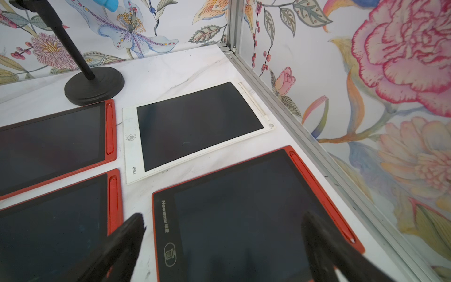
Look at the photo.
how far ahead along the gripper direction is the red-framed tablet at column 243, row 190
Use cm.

~10.3 centimeters

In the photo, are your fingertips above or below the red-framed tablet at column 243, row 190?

below

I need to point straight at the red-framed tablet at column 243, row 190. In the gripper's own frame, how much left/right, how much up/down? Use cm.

right 3.1 centimeters / down 7.5 centimeters

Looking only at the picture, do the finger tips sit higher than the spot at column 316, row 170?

no

